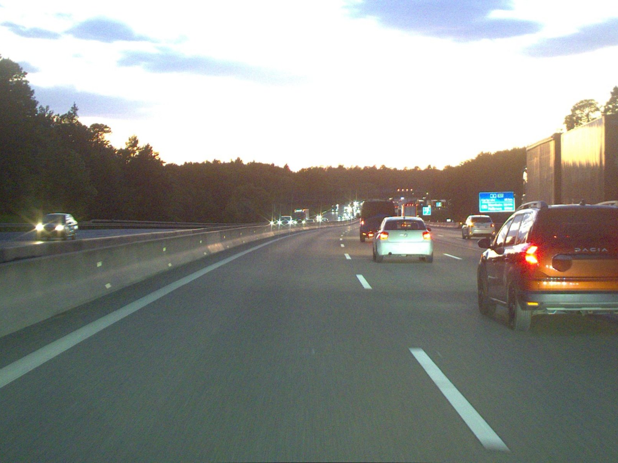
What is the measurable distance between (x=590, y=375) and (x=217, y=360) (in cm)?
383

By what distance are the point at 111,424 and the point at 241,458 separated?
1675 millimetres

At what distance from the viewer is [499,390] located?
37.8ft

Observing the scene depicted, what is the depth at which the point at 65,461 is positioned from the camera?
8096 millimetres

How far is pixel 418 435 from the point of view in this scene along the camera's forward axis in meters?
9.20

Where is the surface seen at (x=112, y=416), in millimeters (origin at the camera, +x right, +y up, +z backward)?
(-1482, -1388, -9981)

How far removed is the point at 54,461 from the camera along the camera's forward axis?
8.11m

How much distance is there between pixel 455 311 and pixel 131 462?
41.4 feet

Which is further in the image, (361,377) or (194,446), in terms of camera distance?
(361,377)

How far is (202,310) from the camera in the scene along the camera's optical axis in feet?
67.5

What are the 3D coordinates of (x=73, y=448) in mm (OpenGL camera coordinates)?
(-1509, -1382, -8485)

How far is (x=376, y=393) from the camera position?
1115cm

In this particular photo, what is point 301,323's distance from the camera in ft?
60.1

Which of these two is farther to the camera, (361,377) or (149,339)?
(149,339)

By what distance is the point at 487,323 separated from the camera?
60.7ft

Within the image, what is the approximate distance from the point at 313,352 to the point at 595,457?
20.7ft

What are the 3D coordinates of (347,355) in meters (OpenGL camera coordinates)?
(0.41, -1.32, -14.18)

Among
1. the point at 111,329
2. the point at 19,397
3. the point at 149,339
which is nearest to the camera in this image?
the point at 19,397

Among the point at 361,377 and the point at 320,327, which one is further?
the point at 320,327

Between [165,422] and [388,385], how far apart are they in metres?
2.82

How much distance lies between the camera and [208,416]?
993cm

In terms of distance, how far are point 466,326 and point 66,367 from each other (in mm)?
6700

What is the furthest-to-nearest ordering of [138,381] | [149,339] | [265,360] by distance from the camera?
[149,339], [265,360], [138,381]
